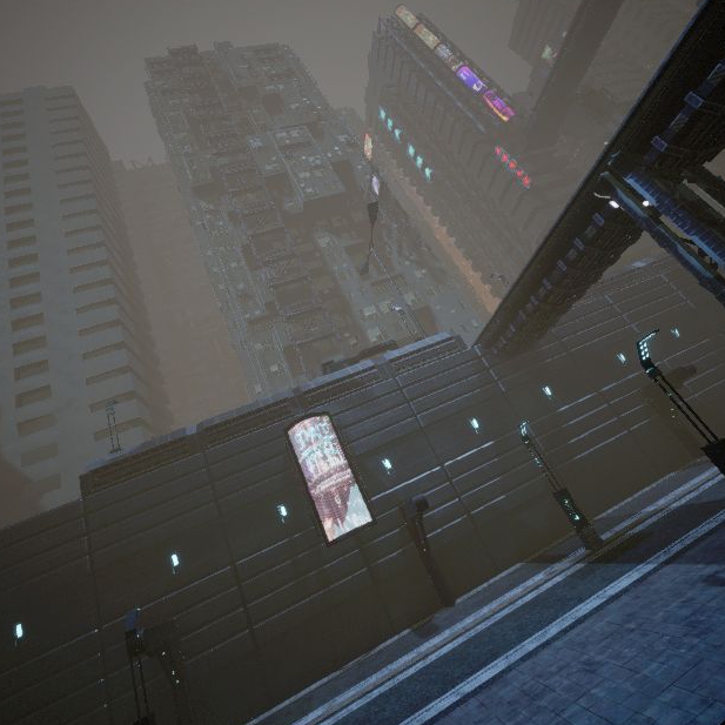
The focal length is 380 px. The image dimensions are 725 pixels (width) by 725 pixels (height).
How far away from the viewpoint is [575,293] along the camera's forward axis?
1939cm

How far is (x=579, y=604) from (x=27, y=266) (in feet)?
187

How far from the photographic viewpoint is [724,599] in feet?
26.7

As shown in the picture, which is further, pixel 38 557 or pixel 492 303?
pixel 492 303

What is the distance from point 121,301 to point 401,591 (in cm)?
4270

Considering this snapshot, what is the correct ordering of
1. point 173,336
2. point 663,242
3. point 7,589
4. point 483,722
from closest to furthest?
point 483,722
point 663,242
point 7,589
point 173,336

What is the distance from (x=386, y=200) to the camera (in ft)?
171

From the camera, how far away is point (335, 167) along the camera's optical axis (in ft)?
169

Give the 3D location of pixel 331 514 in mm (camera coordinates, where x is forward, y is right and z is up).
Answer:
(19975, -1620, -8025)

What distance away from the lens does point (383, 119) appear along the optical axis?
239ft

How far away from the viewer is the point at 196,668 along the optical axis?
16.4 meters

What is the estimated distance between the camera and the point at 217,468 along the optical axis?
20.3 metres

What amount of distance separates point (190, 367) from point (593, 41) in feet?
255

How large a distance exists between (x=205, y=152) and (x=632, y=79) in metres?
73.9

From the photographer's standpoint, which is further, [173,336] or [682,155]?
[173,336]

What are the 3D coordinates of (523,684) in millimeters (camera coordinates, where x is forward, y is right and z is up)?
(8730, 3698, -7396)

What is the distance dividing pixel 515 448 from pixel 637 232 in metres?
12.8

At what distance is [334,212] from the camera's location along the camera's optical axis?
50341 millimetres

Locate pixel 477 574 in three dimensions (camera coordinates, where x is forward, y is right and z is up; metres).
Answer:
(19.28, 5.86, -10.76)

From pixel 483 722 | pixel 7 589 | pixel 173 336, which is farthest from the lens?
pixel 173 336

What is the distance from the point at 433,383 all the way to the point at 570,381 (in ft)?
30.9

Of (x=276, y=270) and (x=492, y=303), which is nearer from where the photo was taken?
(x=276, y=270)

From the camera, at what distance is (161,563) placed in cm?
1827
